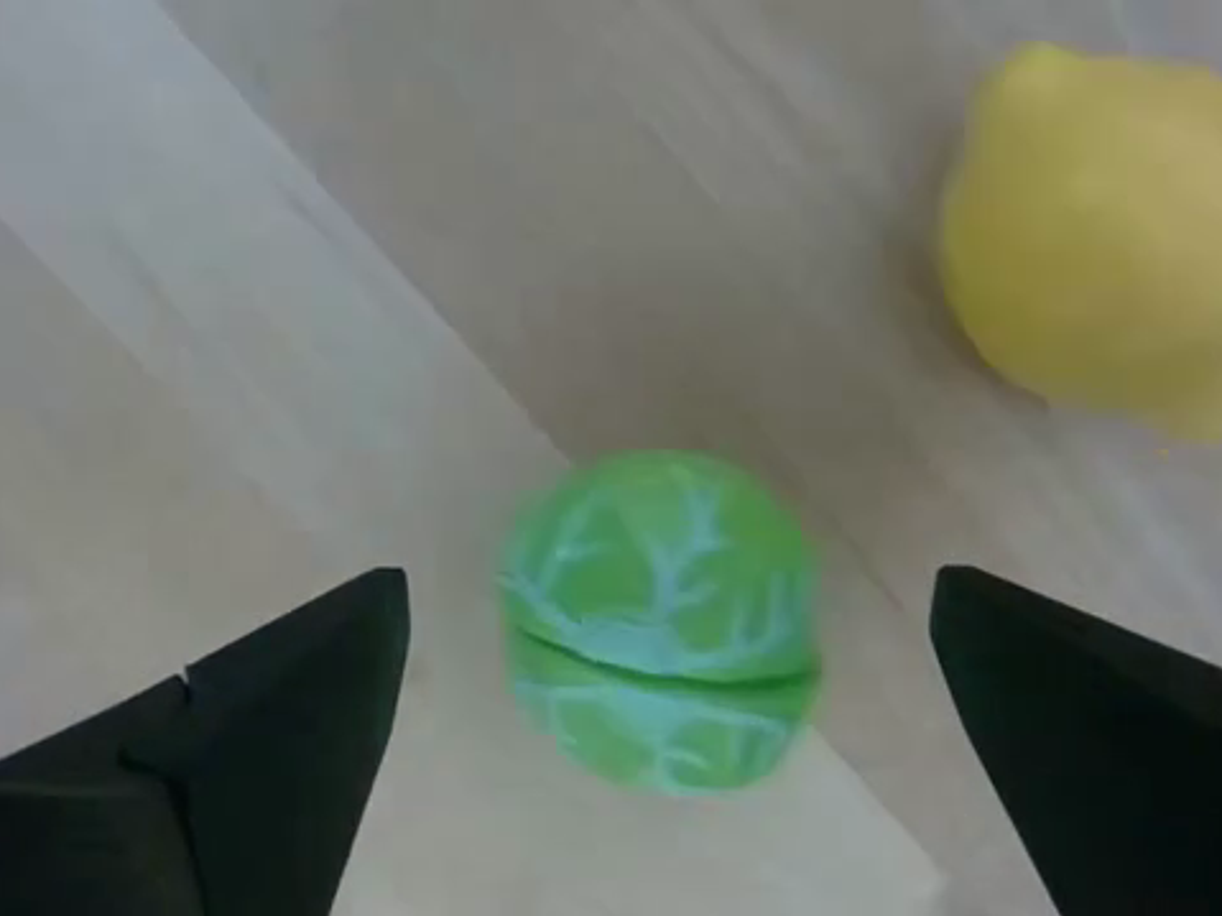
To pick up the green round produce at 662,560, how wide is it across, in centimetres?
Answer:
Around 4.3 cm.
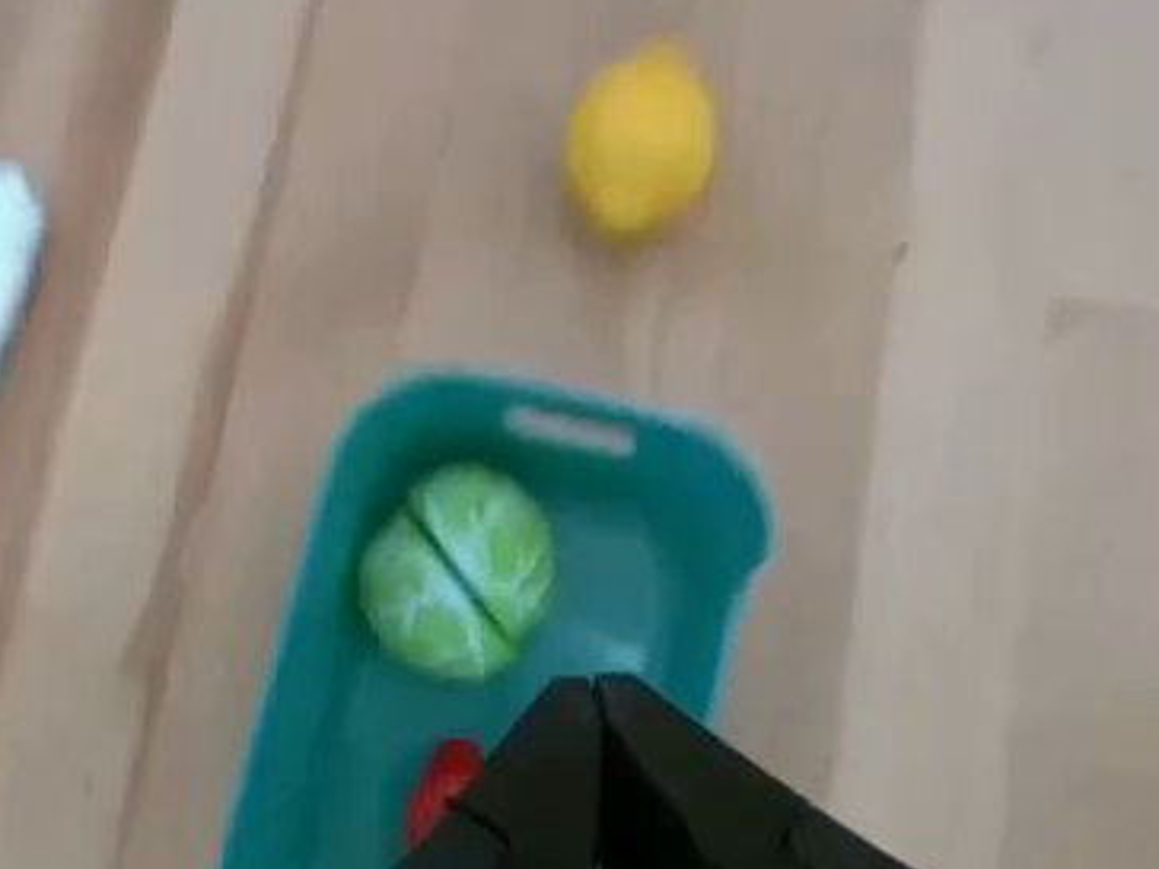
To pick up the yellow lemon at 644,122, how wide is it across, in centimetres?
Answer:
Around 4.5 cm.
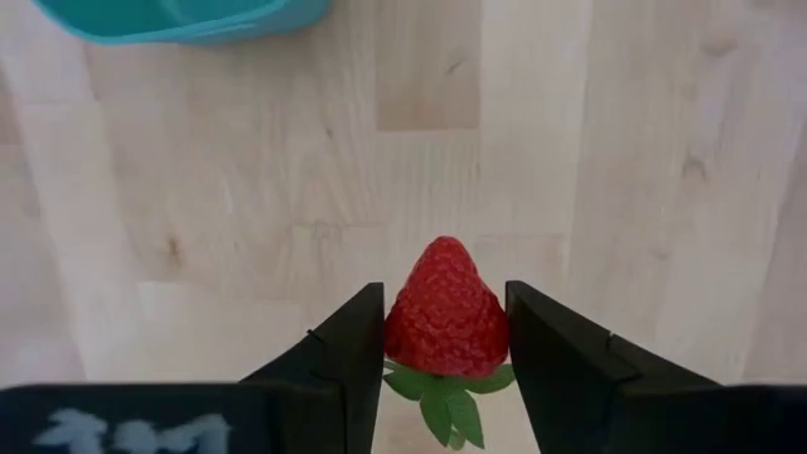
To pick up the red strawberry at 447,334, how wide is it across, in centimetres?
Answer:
Around 2.8 cm.
